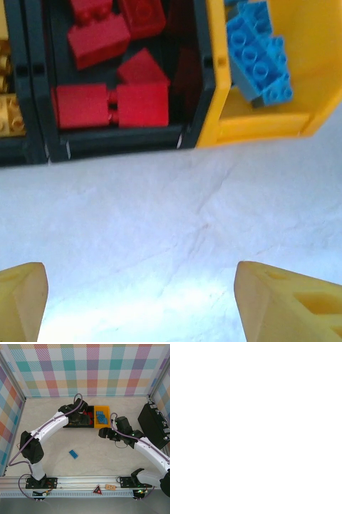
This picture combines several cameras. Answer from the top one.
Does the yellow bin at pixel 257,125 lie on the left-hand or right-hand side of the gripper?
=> right
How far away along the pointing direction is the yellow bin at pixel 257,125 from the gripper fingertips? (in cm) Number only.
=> 16.2
